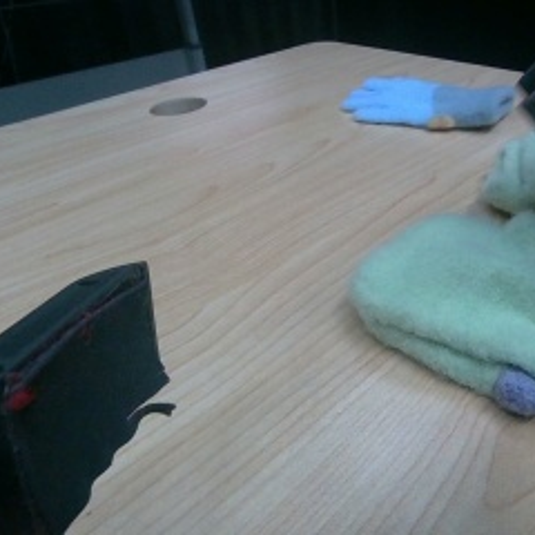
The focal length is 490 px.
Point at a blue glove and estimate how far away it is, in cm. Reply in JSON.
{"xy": [393, 101], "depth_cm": 37.6}
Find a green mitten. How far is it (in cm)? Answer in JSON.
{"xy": [475, 295], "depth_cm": 16.6}
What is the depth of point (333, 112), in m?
0.388
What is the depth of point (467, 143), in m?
0.323
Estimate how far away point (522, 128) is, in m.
0.338
